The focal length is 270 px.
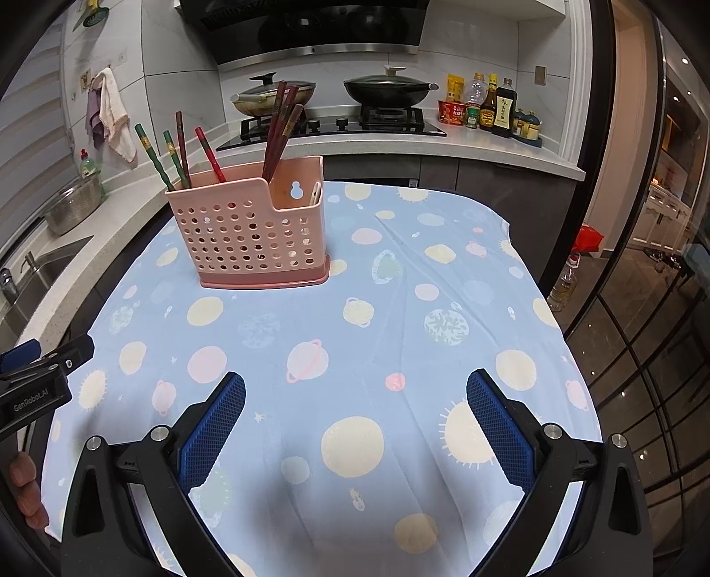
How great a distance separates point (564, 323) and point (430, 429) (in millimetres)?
1470

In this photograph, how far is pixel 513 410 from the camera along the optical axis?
7.6cm

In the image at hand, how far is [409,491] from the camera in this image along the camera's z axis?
0.172 m

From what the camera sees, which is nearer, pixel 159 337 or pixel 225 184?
pixel 225 184

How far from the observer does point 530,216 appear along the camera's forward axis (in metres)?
0.822

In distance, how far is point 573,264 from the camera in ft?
3.488

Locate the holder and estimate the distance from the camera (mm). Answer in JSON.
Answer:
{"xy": [253, 235], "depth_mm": 288}

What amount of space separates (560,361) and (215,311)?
415 mm

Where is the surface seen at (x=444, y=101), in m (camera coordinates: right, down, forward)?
(0.371, -0.836, 0.905)

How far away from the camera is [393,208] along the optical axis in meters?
0.473

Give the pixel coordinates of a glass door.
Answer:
[644, 311]

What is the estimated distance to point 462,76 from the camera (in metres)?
0.896

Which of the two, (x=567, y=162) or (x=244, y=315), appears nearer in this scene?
(x=244, y=315)

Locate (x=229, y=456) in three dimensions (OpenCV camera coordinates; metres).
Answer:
(-0.109, 0.135, 0.189)

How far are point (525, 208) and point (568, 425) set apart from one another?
0.844m

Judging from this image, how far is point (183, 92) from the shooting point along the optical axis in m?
0.642

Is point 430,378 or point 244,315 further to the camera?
point 244,315

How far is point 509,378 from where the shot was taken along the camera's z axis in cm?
23.8
